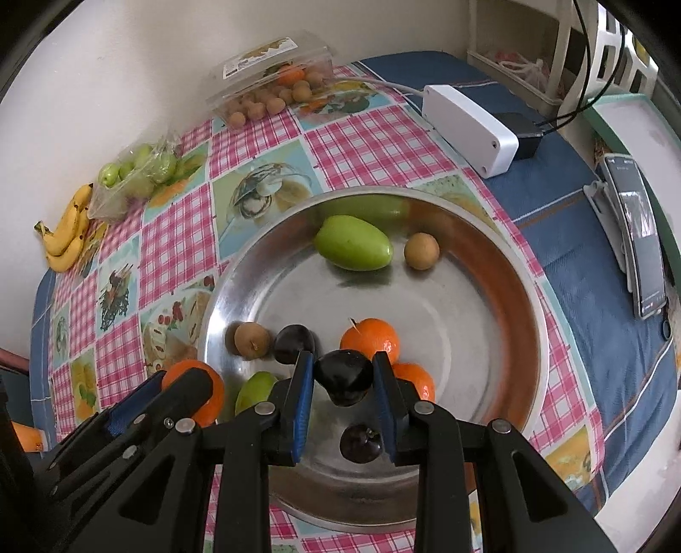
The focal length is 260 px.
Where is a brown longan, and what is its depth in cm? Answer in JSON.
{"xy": [420, 250], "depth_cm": 16.6}
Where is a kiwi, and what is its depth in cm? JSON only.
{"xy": [252, 338], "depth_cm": 16.9}
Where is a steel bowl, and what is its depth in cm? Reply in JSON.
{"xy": [469, 264], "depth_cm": 16.7}
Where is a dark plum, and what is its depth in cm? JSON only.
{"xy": [342, 377], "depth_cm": 10.6}
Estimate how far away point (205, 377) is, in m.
0.116
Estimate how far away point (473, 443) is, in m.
0.063
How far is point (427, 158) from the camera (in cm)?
21.6
